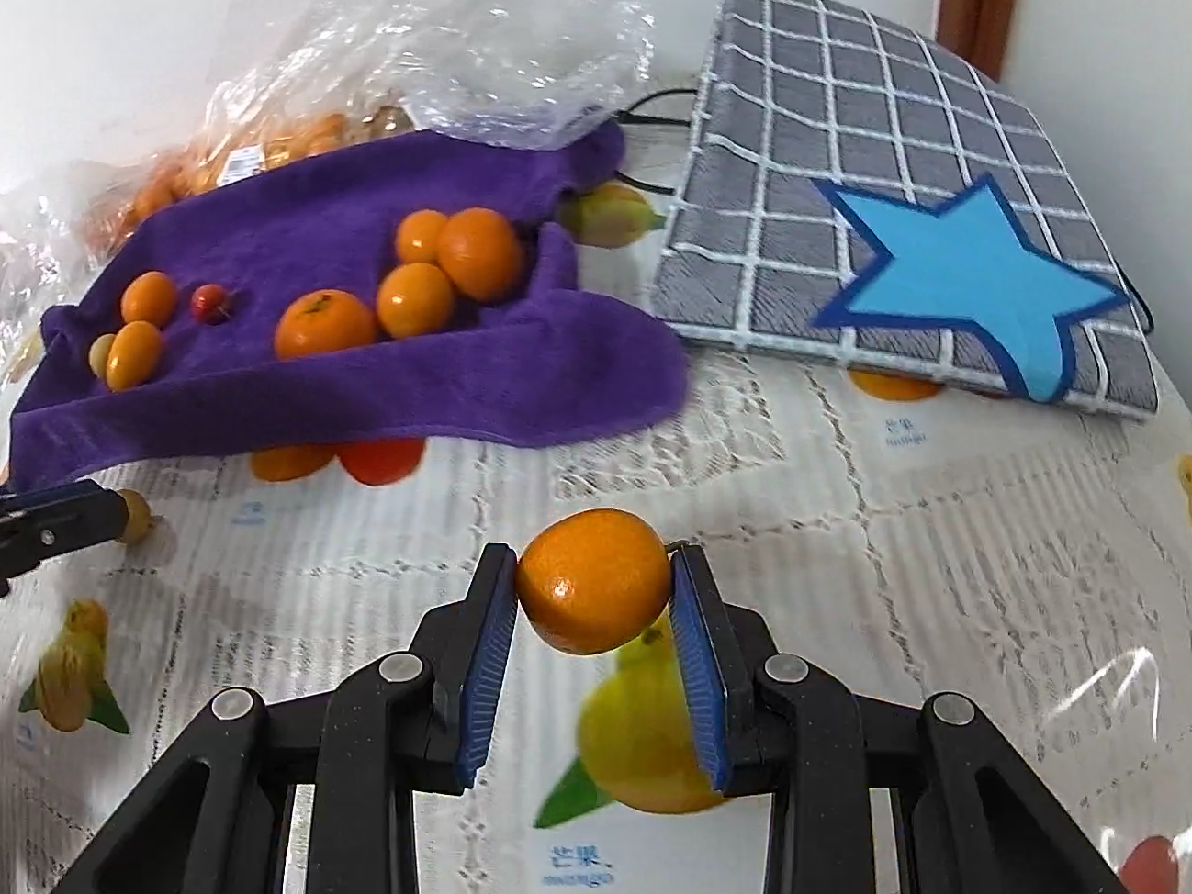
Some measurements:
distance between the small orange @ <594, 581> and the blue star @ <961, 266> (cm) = 21.3
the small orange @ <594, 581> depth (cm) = 10.6
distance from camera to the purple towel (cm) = 18.0
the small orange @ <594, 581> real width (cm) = 3.1
